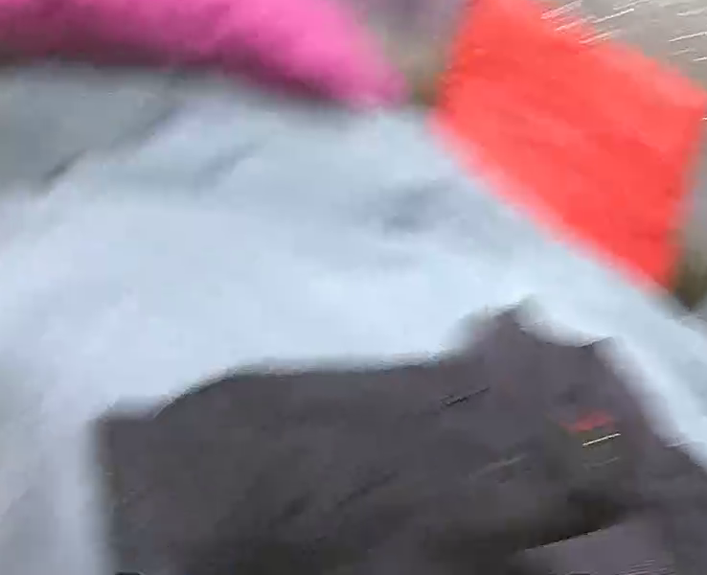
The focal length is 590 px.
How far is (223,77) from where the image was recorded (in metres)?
0.453

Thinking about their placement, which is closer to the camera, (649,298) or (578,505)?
(578,505)

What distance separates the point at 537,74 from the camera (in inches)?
30.35

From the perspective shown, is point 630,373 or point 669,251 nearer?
point 630,373

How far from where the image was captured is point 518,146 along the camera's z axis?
73.7cm

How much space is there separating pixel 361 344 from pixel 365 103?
0.716 feet

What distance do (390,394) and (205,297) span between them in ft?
0.419

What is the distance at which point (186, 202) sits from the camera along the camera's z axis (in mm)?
434

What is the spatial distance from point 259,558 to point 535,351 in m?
0.270

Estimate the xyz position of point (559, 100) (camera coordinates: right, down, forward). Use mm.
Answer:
(283, -274, 765)

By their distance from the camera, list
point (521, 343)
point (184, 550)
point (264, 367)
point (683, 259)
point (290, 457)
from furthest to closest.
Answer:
point (683, 259), point (521, 343), point (264, 367), point (290, 457), point (184, 550)

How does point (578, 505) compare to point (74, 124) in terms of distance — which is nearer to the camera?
point (578, 505)

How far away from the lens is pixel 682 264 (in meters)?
0.963

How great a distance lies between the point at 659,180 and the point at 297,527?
76.6 cm

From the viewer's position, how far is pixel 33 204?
1.236 feet

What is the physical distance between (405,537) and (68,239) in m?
0.281

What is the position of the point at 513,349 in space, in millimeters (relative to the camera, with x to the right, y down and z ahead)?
(112, 41, 400)

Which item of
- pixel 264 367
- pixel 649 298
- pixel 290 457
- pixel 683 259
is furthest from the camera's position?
pixel 683 259

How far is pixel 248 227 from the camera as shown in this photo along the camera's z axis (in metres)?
0.435

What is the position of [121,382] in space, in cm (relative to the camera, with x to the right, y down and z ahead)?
(-11.8, 4.5, 28.1)

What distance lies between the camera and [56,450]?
0.772ft

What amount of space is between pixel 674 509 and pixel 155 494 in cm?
33.5

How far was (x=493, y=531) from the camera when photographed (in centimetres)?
27.3
